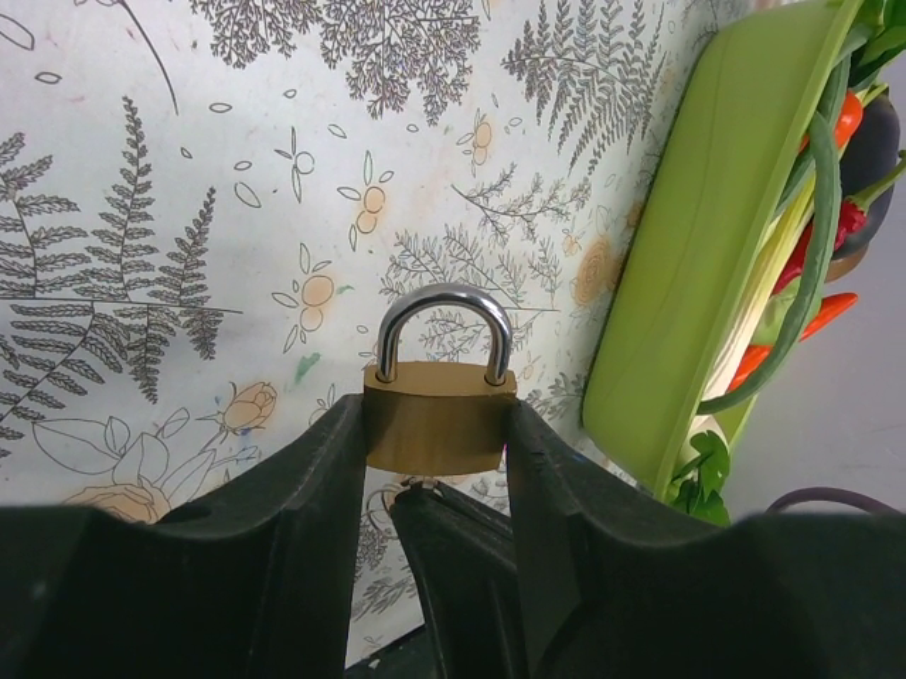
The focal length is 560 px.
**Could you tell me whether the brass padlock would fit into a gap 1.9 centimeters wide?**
No

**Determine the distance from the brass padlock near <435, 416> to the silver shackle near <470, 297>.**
2.9 centimeters

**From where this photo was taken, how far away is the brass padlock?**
12.8 centimeters

